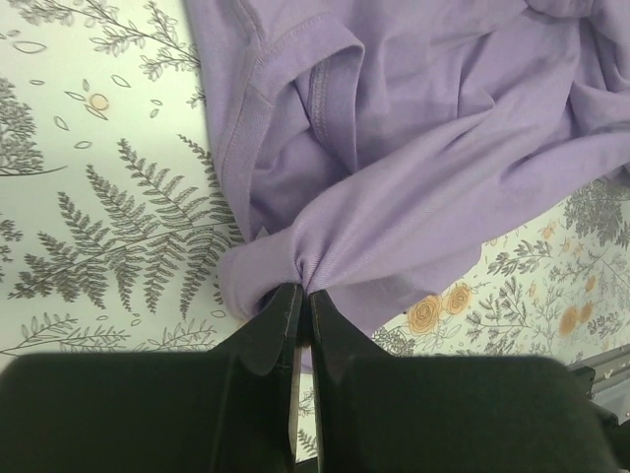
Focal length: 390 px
<question>Say the depth of the point at 375,136.
(1) 4 inches
(2) 10 inches
(3) 2 inches</question>
<answer>2</answer>
<question>What distance is there between the point at 85,63 and the point at 185,282?
(1) 9 inches
(2) 18 inches
(3) 5 inches
(4) 2 inches</question>
<answer>3</answer>
<question>What's the range from the camera to the point at 395,234?
(1) 5 inches
(2) 3 inches
(3) 12 inches
(4) 8 inches</question>
<answer>4</answer>
